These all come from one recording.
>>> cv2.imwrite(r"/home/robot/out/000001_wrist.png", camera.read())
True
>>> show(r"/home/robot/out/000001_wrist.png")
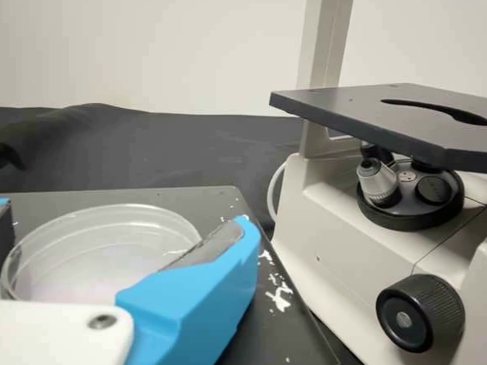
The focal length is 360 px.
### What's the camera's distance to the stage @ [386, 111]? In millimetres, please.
263 millimeters

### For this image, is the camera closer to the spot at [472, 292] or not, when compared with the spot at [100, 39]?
yes

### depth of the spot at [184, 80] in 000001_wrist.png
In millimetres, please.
1000 millimeters

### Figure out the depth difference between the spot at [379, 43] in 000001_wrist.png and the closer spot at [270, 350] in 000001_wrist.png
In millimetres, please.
792 millimeters

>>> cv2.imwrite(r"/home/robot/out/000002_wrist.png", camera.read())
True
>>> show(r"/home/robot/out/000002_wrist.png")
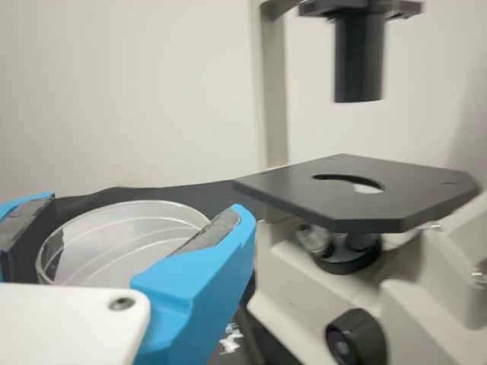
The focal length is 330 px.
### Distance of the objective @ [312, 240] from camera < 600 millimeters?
yes

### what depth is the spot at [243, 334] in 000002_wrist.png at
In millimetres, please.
231 millimeters

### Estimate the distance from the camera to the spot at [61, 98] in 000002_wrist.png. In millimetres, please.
1023 millimeters

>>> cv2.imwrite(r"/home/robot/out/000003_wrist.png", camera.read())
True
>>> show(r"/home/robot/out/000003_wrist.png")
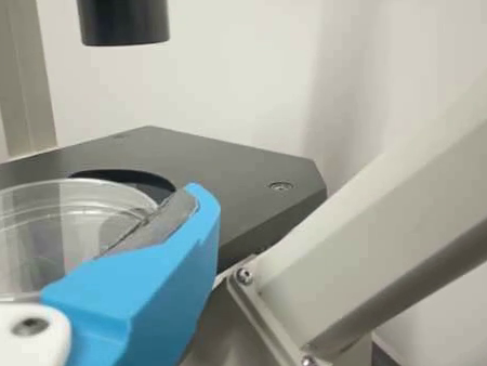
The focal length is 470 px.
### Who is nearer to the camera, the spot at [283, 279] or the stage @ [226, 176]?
the spot at [283, 279]

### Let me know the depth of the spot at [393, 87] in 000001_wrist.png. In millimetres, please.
360 millimeters

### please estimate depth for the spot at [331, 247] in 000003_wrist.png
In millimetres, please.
164 millimeters

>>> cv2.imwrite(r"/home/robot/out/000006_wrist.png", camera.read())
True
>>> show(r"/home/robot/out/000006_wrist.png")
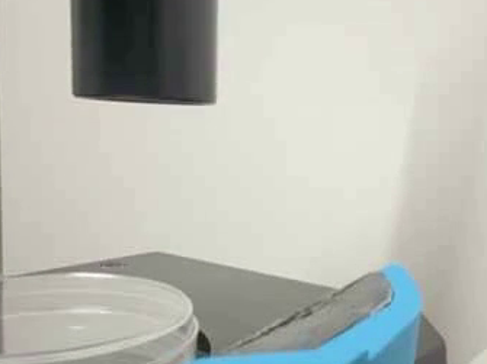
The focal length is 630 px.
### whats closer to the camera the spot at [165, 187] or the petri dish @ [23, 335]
the petri dish @ [23, 335]

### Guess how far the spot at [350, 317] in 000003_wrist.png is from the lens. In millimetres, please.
169 millimeters

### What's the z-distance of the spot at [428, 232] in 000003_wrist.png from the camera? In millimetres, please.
143 millimeters

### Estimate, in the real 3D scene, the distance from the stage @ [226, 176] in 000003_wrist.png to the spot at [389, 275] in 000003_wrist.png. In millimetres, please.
130 millimeters

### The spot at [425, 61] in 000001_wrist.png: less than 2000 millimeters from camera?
yes

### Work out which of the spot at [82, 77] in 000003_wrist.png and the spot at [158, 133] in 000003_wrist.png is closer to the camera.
the spot at [158, 133] in 000003_wrist.png

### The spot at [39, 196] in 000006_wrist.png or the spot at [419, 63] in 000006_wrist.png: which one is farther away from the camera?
the spot at [39, 196] in 000006_wrist.png

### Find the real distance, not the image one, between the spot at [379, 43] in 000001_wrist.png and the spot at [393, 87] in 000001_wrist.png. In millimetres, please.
660 millimeters

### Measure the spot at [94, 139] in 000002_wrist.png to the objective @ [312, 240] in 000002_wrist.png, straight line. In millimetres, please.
946 millimeters

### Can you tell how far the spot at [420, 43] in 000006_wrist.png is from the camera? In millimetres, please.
342 millimeters

